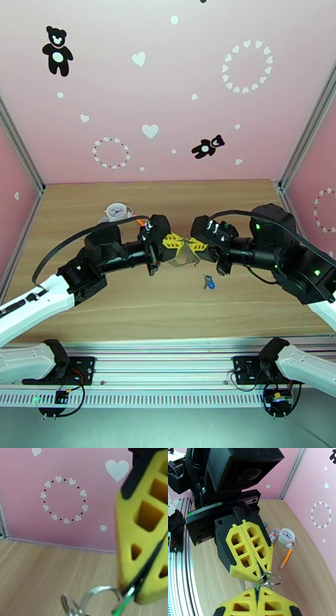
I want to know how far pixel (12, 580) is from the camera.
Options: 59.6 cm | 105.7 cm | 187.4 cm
59.6 cm
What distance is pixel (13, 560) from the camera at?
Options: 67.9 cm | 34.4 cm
67.9 cm
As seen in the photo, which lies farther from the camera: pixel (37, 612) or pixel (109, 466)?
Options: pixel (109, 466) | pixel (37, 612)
pixel (109, 466)
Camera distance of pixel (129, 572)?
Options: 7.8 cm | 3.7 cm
7.8 cm
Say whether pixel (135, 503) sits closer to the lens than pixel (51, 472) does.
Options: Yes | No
Yes
